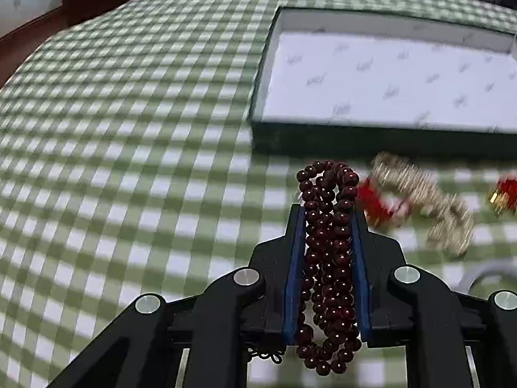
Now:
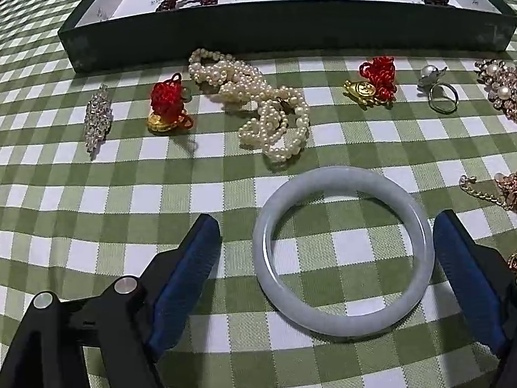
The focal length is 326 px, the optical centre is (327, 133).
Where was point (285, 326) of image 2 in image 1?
hidden
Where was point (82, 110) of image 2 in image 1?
[276, 194]
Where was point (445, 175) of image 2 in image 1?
out of view
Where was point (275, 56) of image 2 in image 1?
[436, 162]
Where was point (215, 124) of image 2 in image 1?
[405, 221]
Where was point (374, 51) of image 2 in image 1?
[499, 162]
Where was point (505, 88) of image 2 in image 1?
out of view
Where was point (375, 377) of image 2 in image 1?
hidden
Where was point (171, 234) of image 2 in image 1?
hidden
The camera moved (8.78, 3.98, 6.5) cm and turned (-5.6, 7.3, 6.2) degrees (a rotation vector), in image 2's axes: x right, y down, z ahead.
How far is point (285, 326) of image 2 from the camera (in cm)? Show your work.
Same point in image 1: hidden, so can't triangulate
Estimated depth ≈ 9.9 cm
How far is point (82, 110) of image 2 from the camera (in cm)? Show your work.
Same point in image 1: (276, 194)
Lens distortion: too large to triangulate
Estimated depth ≈ 15.5 cm
